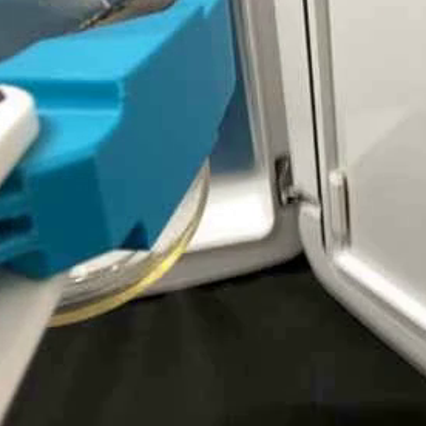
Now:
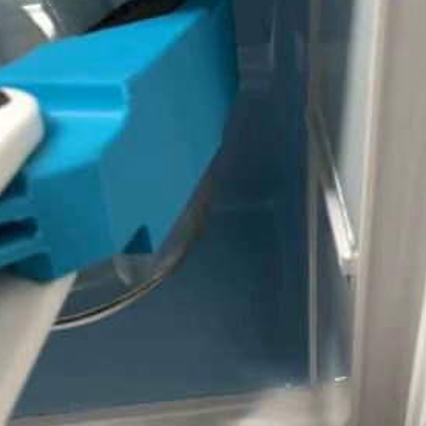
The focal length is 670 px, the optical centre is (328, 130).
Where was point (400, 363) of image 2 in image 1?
[272, 19]
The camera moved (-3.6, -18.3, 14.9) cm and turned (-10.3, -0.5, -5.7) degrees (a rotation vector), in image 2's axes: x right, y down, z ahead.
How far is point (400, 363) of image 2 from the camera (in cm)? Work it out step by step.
In image 1: (272, 19)
Lens distortion: small
Without the rotation = (272, 19) rotated by (10.3, 0.5, 5.7) degrees = (293, -115)
Disparity in y = -115 - 363 = -478 px
Pixels from centre = -115 - 130 = -245 px
Depth = (focal length * move down - pixels from centre * move ahead) / disparity = (670 * (-18.3) - (-245) * 14.9) / (-478) = (-12261 - (-3650.5)) / (-478) = -8610.5 / (-478) = 18.0 cm
